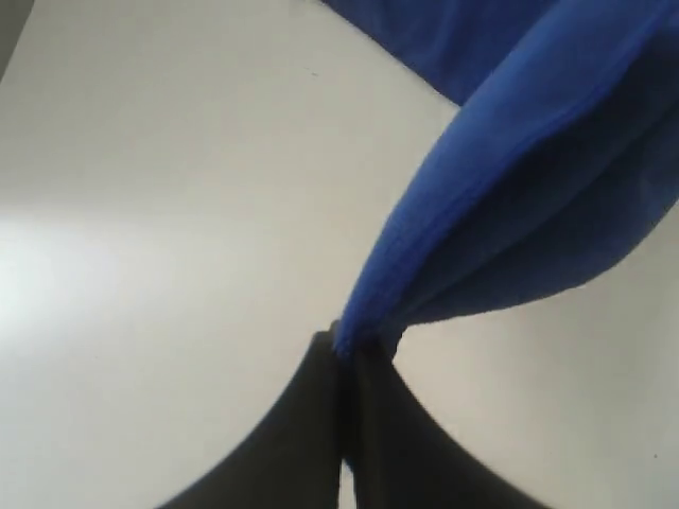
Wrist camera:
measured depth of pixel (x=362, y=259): 423 millimetres.
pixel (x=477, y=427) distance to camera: 384 millimetres.
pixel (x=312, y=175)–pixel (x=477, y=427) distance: 235 millimetres.
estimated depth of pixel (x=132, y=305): 531 millimetres.
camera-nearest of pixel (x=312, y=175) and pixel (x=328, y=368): Pixel (x=328, y=368).
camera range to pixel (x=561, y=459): 359 millimetres.
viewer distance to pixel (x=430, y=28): 383 millimetres.
